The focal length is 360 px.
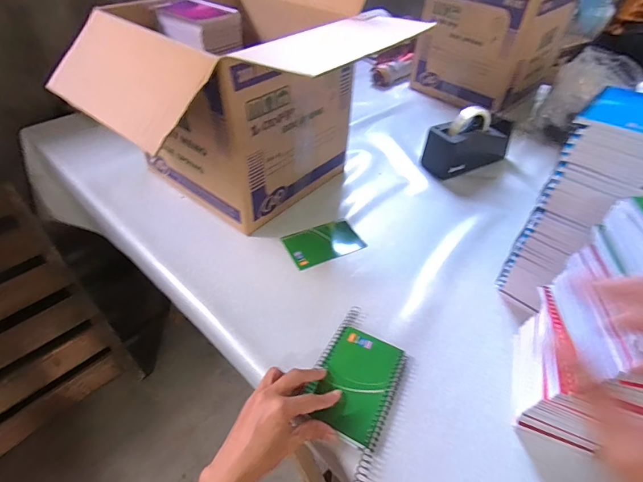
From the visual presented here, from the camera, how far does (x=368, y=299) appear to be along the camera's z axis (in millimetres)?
535

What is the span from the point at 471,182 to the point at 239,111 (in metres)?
0.49

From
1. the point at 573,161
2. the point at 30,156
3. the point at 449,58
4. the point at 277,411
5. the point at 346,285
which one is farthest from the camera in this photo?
the point at 449,58

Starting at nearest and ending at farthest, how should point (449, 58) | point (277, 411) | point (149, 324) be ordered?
point (277, 411) < point (449, 58) < point (149, 324)

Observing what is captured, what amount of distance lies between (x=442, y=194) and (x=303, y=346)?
0.43 metres

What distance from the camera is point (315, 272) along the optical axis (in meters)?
0.58

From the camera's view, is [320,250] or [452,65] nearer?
[320,250]

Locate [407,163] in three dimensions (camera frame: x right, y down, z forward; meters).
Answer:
(0.188, -0.168, 0.794)

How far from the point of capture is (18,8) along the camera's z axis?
79.0 cm

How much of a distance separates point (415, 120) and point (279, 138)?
0.51 metres

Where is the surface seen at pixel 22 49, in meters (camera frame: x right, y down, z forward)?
(-0.677, -0.435, 0.826)

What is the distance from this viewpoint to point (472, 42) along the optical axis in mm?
893

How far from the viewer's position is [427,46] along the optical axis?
975 mm

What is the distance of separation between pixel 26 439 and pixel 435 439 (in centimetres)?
123.5

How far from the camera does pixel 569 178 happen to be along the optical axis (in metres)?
0.42

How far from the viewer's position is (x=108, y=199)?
690mm

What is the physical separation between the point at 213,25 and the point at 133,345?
1130 mm

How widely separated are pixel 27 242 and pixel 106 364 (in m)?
0.47

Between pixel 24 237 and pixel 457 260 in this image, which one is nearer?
pixel 457 260

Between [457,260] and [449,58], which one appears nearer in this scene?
[457,260]

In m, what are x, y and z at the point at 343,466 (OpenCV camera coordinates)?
(0.023, 0.233, 0.376)

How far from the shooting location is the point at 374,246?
2.039 ft

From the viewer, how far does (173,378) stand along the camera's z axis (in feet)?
3.98
